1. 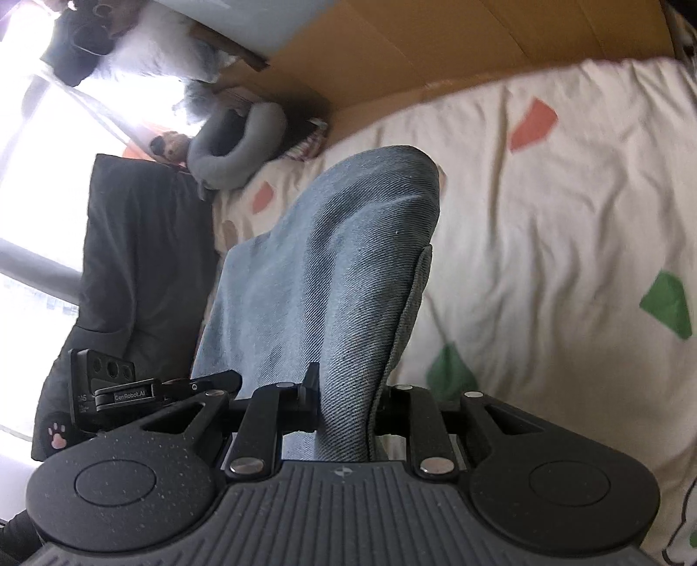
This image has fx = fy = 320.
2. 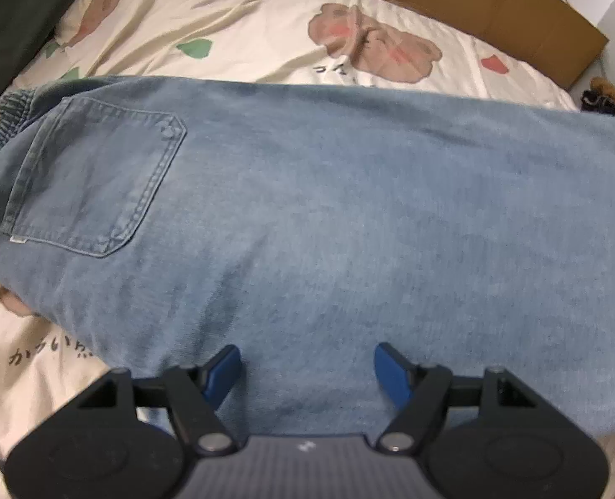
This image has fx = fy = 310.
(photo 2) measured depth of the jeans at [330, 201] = 6.2 inches
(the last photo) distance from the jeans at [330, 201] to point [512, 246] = 4.3 inches
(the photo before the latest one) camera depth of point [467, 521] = 1.6 inches
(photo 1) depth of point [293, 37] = 19.0 inches
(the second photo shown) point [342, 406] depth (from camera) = 4.9 inches
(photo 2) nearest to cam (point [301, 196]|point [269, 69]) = Point [301, 196]
